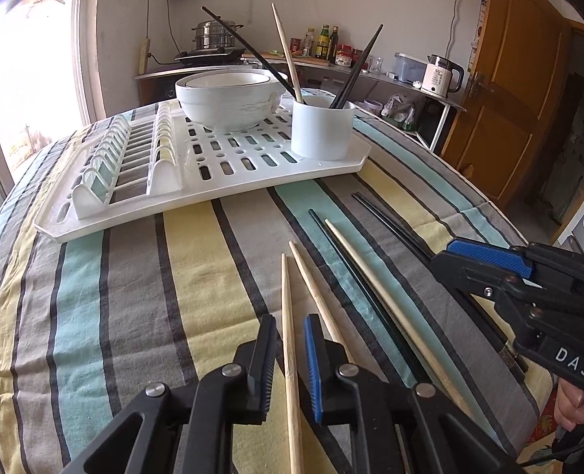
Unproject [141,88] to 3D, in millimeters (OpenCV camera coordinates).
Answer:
(-895, -918, 1113)

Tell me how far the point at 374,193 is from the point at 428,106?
1.561 meters

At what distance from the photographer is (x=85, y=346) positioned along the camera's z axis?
0.107 m

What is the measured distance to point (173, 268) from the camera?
0.160m

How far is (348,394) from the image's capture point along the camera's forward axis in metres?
0.068

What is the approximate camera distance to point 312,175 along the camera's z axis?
0.233 metres

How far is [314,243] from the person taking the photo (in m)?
0.191

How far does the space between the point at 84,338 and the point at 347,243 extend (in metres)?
0.204

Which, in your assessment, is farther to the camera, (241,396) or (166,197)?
(166,197)

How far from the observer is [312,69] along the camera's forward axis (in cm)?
131.4

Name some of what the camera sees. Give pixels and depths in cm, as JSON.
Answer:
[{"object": "white bowl", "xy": [228, 99], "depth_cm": 25.5}, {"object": "pale chopstick", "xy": [361, 266], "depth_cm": 17.7}, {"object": "wooden chopstick", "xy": [292, 364], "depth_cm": 12.2}, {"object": "white drying rack", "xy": [231, 164], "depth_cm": 25.0}, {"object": "striped tablecloth", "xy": [92, 298], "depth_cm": 13.2}, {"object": "white utensil cup", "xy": [322, 129], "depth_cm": 24.0}]

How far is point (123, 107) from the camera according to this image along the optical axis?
1.043 m

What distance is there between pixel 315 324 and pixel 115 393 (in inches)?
4.76

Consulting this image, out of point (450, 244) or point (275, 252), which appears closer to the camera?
point (450, 244)

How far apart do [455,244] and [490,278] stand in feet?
0.147

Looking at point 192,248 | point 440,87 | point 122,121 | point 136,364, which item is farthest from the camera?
point 440,87

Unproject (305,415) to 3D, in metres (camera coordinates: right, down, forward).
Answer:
(0.007, 0.091, 0.105)

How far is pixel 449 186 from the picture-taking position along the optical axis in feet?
0.996
